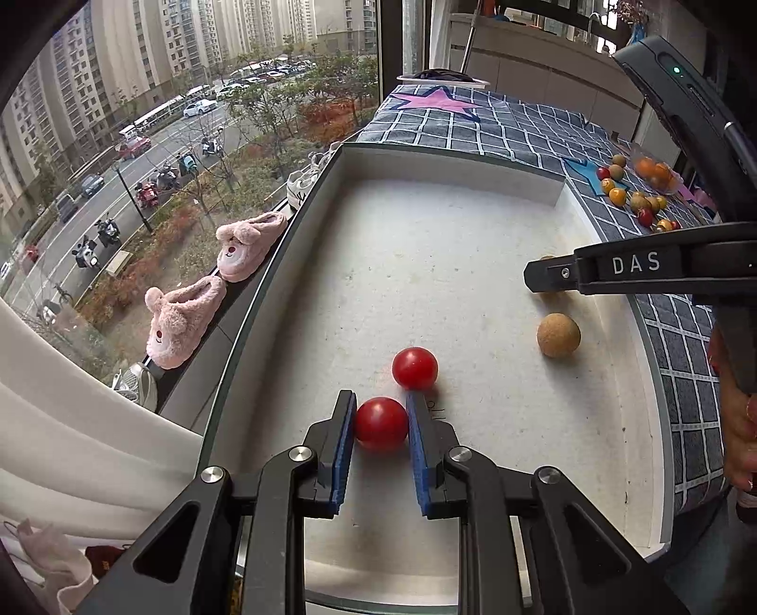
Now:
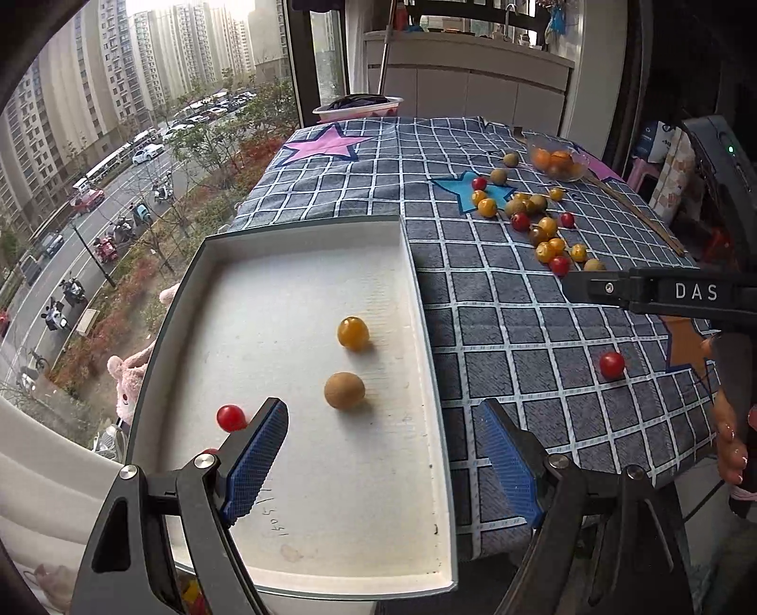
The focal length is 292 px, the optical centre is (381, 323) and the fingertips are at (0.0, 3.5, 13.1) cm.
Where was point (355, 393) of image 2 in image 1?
[573, 339]
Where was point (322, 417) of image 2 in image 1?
[528, 365]
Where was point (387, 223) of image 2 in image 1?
[552, 180]
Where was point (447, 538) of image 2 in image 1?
[659, 500]
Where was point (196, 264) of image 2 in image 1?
[331, 168]
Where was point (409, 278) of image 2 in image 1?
[587, 235]
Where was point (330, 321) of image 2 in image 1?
[508, 261]
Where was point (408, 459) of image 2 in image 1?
[607, 420]
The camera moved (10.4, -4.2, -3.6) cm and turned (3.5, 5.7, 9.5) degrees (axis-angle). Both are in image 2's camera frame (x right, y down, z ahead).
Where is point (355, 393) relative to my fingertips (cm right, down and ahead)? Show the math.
Match in image 1: (573, 339)
Lens distortion: too large to triangulate
Depth by eye ≈ 17.3 cm
Right of the camera = (x - centre x) * depth / focal length = (355 - 381) * 17.3 / 292 = -1.5 cm
Down from the camera = (y - centre y) * depth / focal length = (393 - 323) * 17.3 / 292 = 4.1 cm
Offset = (right, down, depth) - fingertips = (-1.5, 4.1, 17.3) - (0.0, 3.5, 13.1) = (-1.5, 0.6, 4.2) cm
Between the fingers? no
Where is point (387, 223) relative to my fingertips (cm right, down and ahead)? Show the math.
Match in image 1: (552, 180)
Lens distortion: too large to triangulate
Depth by eye ≈ 26.7 cm
Right of the camera ≈ 0.6 cm
Down from the camera ≈ -9.6 cm
Offset = (right, down, depth) - fingertips = (0.6, -9.6, 26.7) - (0.0, 3.5, 13.1) = (0.6, -13.1, 13.6) cm
Between the fingers? no
